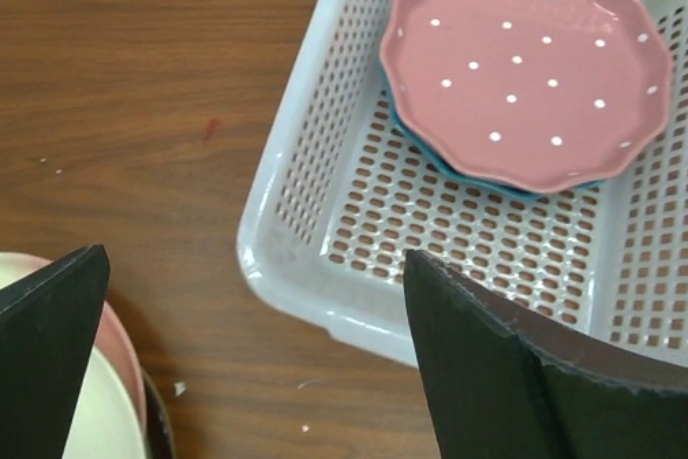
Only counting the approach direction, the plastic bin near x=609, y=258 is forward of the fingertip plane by 11.1 cm.
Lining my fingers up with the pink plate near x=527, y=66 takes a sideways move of 18.3 cm to the right.
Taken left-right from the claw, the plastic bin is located 22.8 cm to the right.
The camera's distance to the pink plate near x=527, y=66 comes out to 37.5 cm.
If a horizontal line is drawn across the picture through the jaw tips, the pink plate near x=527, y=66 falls above it.
